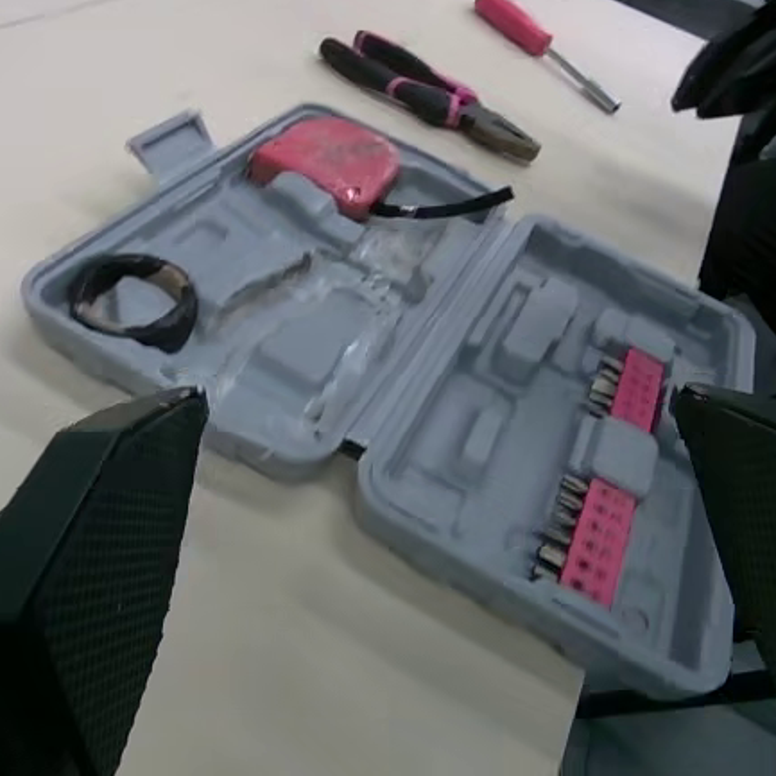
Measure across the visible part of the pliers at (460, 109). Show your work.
Real size ≈ 15.7 cm
Opposite edges: (327, 38), (539, 151)
Size in pixels = sqrt((539 - 327)^2 + (151 - 38)^2) = 240 px
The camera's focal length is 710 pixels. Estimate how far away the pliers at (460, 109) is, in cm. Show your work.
Depth = focal length * real size / size in pixels = 710 * 15.7 / 240 = 46.4 cm
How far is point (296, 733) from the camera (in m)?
0.177
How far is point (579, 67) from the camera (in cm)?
58.6
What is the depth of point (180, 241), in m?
0.283
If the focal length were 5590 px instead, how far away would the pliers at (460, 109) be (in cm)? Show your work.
Depth = focal length * real size / size in pixels = 5590 * 15.7 / 240 = 365.7 cm
